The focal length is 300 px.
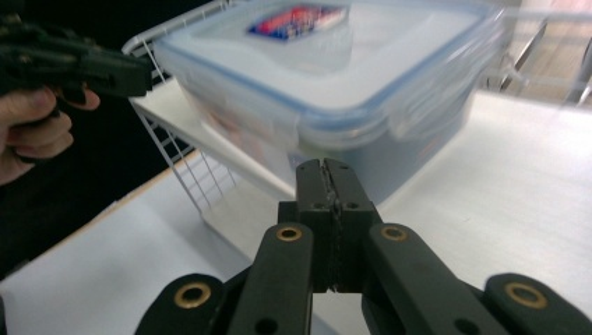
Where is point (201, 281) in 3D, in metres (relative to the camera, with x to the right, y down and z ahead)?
(-0.018, 0.022, 0.058)

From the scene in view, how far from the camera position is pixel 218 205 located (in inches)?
17.34

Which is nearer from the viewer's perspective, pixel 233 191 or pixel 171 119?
pixel 171 119

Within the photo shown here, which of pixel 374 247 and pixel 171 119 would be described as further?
pixel 171 119

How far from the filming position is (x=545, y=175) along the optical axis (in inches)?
14.67

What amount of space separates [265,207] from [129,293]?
0.203m

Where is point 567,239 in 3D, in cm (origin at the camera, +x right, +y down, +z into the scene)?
(28.4, 7.5, 31.4)

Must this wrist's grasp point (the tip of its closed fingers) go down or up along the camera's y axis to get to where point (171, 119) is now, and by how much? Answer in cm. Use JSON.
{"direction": "up", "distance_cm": 4.8}

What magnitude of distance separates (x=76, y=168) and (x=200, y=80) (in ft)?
3.903

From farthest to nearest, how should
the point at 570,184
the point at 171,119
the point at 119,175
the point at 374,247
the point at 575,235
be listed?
the point at 119,175 > the point at 570,184 > the point at 575,235 > the point at 171,119 > the point at 374,247

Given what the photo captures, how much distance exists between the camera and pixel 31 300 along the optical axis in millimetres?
403

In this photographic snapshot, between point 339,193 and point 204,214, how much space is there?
14.96 inches

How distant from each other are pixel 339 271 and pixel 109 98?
1.265 meters

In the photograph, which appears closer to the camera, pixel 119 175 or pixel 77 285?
pixel 77 285

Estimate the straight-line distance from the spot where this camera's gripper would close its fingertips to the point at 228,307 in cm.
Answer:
6.3

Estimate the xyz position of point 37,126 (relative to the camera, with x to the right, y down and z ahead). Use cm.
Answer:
(-20.1, -3.2, 23.4)

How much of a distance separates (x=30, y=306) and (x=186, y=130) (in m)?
0.370

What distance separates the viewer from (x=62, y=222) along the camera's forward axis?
1137 millimetres

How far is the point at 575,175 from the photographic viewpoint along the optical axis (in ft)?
1.199

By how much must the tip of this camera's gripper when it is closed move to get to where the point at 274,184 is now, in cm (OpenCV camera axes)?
(-2.2, 0.4, 7.2)

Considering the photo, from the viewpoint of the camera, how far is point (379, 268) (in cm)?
6.3

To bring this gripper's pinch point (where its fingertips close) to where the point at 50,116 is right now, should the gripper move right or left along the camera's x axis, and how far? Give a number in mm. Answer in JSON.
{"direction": "left", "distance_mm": 204}

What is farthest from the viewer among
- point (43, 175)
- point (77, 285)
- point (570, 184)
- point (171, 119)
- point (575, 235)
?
point (43, 175)

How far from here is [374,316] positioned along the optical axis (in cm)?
6.8

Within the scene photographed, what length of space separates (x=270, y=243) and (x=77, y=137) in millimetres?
1284

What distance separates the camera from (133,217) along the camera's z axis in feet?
1.577

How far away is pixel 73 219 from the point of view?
1165 millimetres
